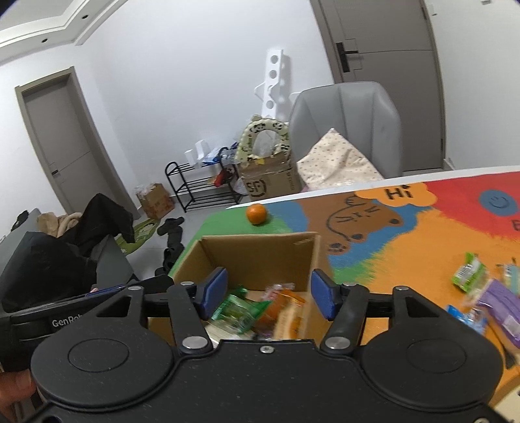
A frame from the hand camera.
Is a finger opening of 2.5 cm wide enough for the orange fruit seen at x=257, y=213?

No.

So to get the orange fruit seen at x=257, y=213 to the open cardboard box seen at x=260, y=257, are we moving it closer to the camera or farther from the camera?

Closer.

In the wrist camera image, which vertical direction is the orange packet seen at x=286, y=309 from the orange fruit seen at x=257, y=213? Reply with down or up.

Down.

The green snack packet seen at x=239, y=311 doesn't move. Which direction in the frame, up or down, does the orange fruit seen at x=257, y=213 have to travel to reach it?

Down.

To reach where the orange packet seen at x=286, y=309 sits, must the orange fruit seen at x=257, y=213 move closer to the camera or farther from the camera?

Closer.

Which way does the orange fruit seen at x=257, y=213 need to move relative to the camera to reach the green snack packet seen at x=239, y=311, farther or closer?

Closer.

